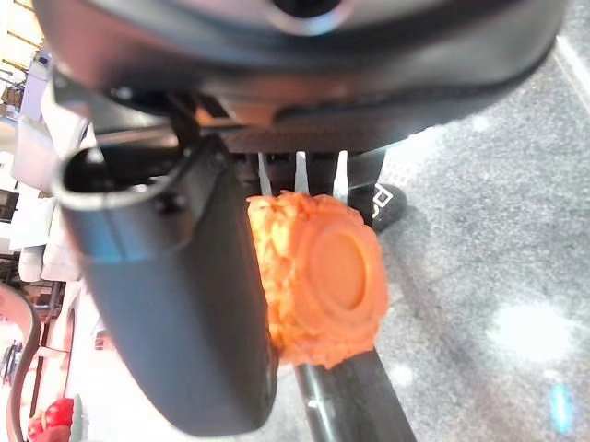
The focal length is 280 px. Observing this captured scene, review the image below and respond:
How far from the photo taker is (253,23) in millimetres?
39

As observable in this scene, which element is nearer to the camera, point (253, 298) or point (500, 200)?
point (253, 298)

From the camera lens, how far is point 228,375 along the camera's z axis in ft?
0.20

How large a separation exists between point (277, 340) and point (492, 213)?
0.51 m

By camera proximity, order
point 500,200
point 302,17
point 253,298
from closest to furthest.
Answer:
point 302,17, point 253,298, point 500,200

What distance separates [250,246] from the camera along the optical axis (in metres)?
0.06

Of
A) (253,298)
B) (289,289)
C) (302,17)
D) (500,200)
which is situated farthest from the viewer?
(500,200)

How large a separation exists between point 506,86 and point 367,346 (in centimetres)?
9.5

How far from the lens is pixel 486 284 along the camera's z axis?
0.45 m

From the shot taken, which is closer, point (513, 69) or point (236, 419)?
point (513, 69)

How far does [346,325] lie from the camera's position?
0.10 m

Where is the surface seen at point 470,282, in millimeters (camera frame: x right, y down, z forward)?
(298, 88, 466)

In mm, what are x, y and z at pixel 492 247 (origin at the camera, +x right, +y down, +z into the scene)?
(329, 29, 458)

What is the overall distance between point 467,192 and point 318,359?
51.4 centimetres

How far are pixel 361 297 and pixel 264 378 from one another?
0.05 m

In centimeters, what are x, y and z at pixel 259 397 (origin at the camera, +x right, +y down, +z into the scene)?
(-0.9, 4.3, 7.2)

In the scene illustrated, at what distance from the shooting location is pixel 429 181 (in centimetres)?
54.6

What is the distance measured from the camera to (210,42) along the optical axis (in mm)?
39

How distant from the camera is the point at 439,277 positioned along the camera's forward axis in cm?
49.9

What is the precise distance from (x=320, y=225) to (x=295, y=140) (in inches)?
1.65

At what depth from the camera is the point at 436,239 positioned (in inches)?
20.24

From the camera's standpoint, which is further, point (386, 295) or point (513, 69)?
point (386, 295)

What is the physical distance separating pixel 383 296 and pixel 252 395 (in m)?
0.07
